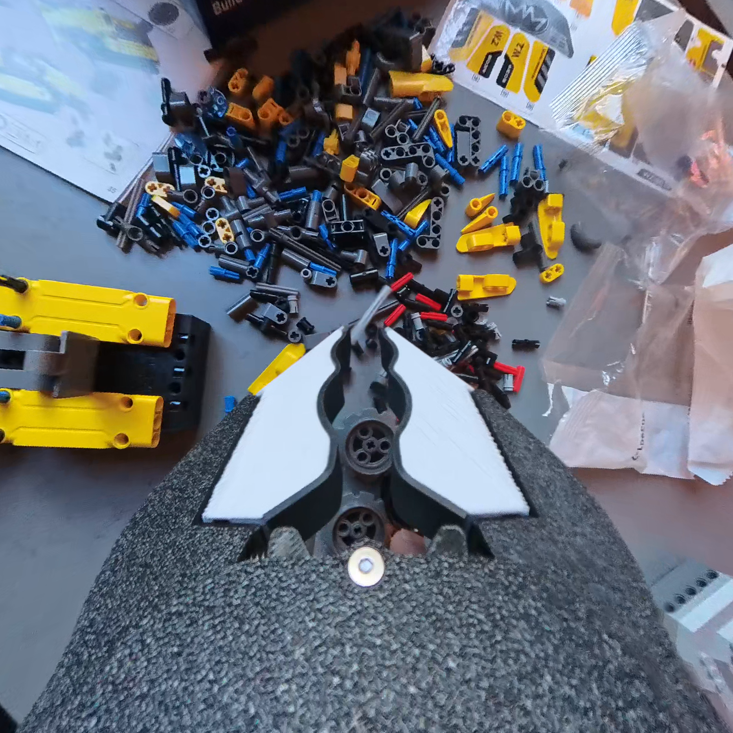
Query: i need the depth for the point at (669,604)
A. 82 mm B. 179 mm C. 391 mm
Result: B
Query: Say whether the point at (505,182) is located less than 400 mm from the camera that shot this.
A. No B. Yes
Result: B
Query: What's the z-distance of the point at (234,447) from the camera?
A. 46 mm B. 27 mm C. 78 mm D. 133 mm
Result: C
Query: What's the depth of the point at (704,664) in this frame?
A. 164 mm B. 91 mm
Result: A
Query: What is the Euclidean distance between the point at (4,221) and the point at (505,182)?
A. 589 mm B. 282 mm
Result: B
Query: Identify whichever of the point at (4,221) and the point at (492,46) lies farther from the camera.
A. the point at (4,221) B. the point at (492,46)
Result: B
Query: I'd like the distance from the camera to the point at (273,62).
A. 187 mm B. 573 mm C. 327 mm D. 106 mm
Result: A
